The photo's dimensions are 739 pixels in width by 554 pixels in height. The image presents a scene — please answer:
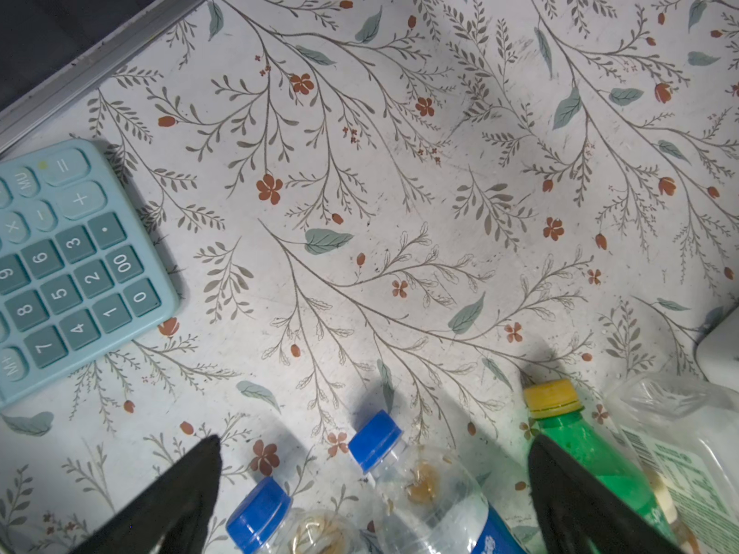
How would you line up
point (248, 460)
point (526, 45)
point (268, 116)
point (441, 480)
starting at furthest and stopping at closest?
point (526, 45), point (268, 116), point (248, 460), point (441, 480)

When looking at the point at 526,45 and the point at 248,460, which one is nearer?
the point at 248,460

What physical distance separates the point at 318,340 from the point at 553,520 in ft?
0.49

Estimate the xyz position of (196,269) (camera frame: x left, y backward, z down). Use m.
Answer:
(0.112, -0.203, -0.004)

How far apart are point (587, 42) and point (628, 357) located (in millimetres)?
234

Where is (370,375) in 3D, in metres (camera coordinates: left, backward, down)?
(0.000, -0.208, 0.061)

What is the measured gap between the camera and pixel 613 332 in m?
0.23

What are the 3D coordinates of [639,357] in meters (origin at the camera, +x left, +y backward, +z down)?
(-0.200, -0.229, 0.056)

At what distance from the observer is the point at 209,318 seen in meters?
0.20

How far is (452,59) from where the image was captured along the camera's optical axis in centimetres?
23.5

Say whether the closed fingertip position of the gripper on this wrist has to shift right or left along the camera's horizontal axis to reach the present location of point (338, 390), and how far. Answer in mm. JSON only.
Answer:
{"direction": "left", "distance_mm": 21}

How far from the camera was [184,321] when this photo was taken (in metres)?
0.20

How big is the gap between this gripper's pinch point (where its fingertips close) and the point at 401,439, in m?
0.11

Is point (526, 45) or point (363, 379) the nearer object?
point (363, 379)

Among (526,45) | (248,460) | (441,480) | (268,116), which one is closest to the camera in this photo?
(441,480)

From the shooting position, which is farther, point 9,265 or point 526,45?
point 526,45

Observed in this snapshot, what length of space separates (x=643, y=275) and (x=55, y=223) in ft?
1.29

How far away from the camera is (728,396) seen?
0.17 m

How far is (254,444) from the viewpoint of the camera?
0.646 feet

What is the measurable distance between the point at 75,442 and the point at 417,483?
0.20 meters

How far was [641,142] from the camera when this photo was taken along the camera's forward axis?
0.803ft

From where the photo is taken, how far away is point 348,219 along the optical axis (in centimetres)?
21.6

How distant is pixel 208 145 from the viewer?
0.21 meters

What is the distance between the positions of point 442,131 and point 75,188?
9.29 inches

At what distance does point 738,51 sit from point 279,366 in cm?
44.6

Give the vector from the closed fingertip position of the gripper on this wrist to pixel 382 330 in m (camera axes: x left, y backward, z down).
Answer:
(-0.008, -0.117, -0.017)

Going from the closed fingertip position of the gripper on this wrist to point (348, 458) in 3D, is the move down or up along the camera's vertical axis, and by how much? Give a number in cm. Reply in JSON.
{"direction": "down", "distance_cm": 5.9}
